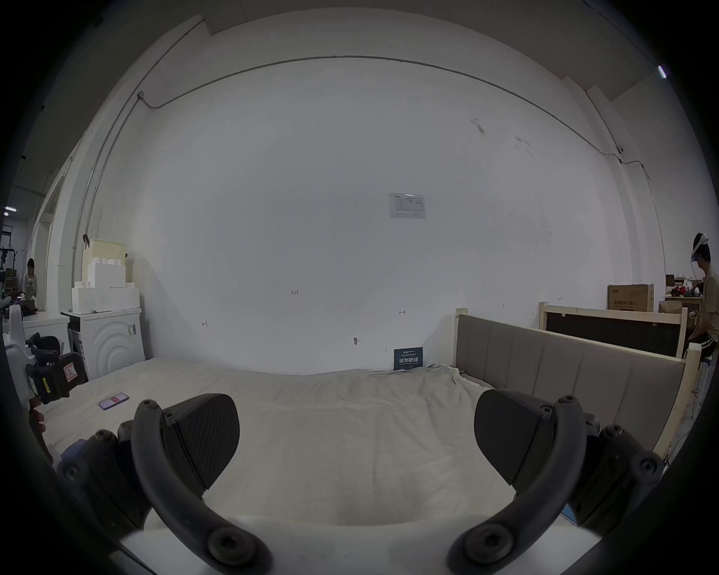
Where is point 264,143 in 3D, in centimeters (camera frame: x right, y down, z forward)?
(-66.7, -100.6, 116.2)

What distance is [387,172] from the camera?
121.9 cm

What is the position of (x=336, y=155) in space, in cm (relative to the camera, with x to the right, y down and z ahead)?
(-15.2, -85.7, 119.7)

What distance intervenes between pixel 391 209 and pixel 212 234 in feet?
3.811

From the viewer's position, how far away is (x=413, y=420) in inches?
24.63

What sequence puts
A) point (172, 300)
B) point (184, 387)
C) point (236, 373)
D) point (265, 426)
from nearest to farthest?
point (265, 426)
point (184, 387)
point (236, 373)
point (172, 300)

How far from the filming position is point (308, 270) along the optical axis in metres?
1.185

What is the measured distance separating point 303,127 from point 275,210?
0.662m

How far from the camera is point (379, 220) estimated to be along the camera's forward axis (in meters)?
1.213

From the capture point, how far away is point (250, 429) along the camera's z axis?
54.9 cm

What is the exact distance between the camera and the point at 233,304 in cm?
115.3

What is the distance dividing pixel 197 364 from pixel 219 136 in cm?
167.5

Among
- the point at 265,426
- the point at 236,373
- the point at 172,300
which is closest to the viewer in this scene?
the point at 265,426

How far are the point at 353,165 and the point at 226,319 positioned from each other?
1.250 metres

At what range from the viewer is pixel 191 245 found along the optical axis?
3.717 feet

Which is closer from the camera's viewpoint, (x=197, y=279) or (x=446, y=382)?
(x=446, y=382)

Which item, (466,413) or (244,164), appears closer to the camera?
(466,413)

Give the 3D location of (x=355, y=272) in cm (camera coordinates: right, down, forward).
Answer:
(-2.8, -8.9, 120.2)

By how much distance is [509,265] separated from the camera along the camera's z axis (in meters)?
1.271

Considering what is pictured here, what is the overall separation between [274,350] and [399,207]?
1.143 metres

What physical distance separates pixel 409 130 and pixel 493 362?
5.048ft

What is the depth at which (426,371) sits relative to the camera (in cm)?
108.1

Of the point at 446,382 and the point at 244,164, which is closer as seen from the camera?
the point at 446,382
